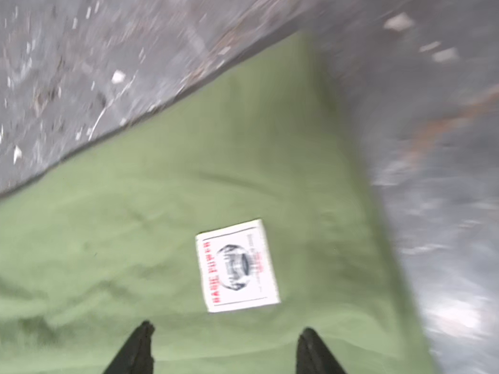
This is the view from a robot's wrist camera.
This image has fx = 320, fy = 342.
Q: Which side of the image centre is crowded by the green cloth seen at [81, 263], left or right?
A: left
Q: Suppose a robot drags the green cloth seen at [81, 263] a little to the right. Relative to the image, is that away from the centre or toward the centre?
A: toward the centre
